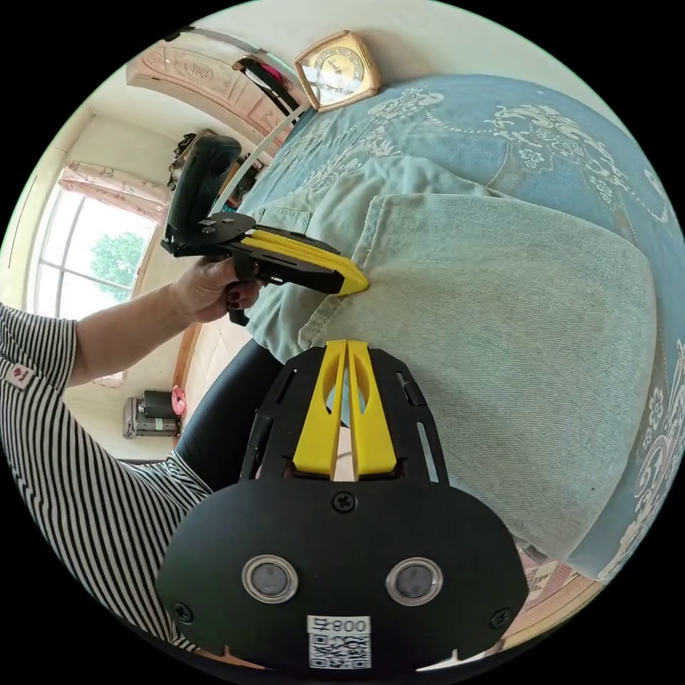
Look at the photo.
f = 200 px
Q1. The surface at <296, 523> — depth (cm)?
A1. about 3.9cm

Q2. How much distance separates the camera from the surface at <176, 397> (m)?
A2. about 2.413m

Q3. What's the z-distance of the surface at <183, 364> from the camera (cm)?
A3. about 271.6cm

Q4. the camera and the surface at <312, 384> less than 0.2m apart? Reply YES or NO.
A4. YES

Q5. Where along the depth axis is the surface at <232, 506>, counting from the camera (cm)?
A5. about 4.0cm

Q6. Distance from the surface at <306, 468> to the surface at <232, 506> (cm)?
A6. about 2.7cm

